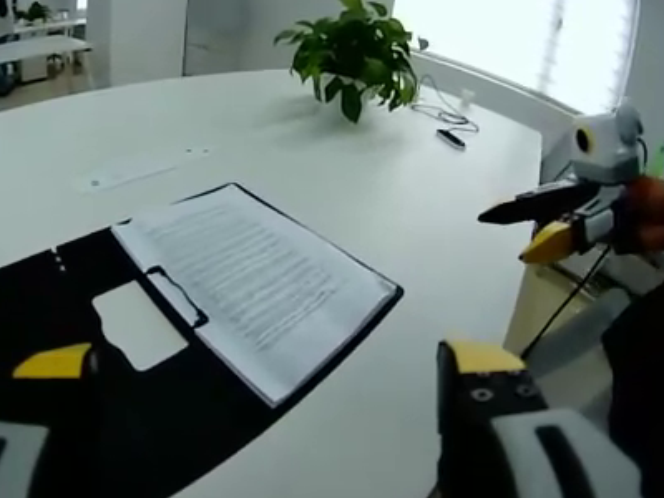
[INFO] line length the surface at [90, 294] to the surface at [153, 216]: 5.9 inches
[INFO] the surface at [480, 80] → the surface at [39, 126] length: 94.9 inches
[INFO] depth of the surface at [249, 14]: 102.7 inches
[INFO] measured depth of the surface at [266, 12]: 99.6 inches
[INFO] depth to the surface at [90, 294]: 12.0 inches
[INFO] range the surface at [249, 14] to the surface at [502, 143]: 104.6 inches
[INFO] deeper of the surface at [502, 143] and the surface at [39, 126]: The surface at [502, 143]
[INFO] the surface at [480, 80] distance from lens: 79.8 inches
